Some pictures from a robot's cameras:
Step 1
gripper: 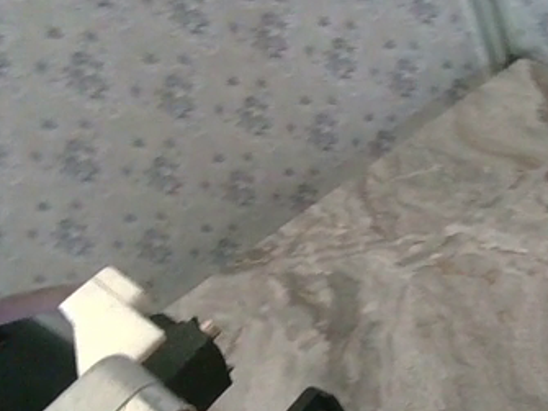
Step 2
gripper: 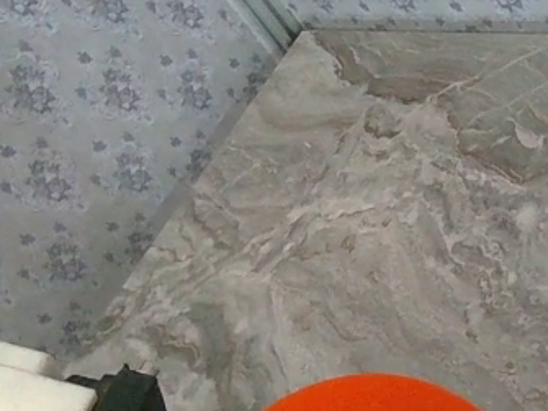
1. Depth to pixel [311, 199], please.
Roughly 55.7 centimeters.
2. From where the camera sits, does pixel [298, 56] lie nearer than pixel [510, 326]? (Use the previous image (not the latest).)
no
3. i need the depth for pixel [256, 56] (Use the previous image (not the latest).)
Depth: 69.1 centimeters.
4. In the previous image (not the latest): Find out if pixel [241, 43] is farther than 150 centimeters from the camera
no
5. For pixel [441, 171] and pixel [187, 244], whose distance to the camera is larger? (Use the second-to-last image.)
Looks like pixel [187, 244].
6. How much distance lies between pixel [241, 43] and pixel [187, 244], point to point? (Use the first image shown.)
The distance is about 23.7 centimeters.
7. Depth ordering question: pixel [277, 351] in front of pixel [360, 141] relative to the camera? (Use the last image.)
yes
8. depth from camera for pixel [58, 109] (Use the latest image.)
About 65.6 centimeters.
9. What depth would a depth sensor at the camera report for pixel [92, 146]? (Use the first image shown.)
67.6 centimeters.
